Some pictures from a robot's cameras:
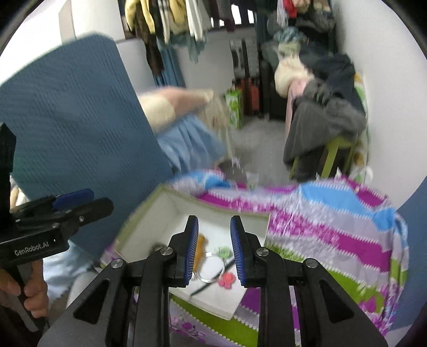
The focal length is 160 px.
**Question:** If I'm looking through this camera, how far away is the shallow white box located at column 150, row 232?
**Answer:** Around 35 cm.

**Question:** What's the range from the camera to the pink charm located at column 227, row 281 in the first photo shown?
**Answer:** It's about 28 cm away.

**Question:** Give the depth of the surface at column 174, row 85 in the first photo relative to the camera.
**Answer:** About 216 cm.

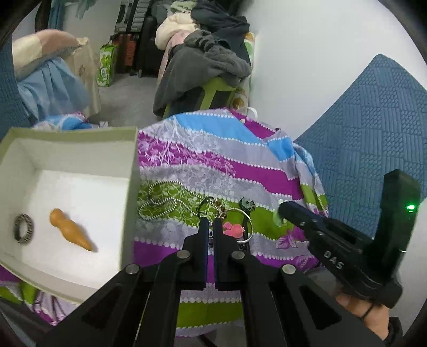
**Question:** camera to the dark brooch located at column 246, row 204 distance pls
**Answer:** The dark brooch located at column 246, row 204 sits about 30 cm away.

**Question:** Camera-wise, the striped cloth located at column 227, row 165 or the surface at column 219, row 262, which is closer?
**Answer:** The surface at column 219, row 262 is nearer.

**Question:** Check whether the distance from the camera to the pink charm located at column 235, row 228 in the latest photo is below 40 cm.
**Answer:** Yes

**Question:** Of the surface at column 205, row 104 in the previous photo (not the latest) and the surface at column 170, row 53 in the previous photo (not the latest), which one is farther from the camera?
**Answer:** The surface at column 170, row 53 in the previous photo (not the latest) is more distant.

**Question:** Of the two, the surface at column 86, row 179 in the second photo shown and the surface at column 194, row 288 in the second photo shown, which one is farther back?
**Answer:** The surface at column 86, row 179 in the second photo shown sits farther back.

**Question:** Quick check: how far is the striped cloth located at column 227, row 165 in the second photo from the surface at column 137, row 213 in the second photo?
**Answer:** About 19 cm apart.

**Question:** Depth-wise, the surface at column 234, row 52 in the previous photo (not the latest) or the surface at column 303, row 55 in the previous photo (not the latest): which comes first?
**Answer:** I'd say the surface at column 303, row 55 in the previous photo (not the latest).

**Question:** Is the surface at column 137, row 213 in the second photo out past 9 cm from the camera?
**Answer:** Yes

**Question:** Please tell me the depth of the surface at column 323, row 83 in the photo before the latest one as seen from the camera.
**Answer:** Looks like 59 cm.

